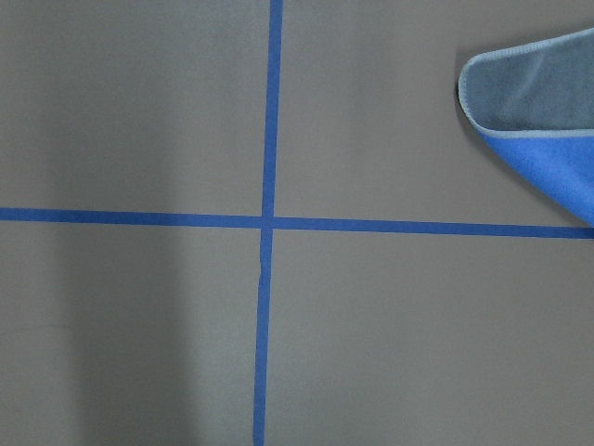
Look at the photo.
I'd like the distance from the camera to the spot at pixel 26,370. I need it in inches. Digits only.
13.7
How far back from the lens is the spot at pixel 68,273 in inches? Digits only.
13.5
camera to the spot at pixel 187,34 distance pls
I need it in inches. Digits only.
13.2
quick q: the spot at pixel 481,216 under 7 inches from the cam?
No.
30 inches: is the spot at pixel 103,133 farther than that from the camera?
No.
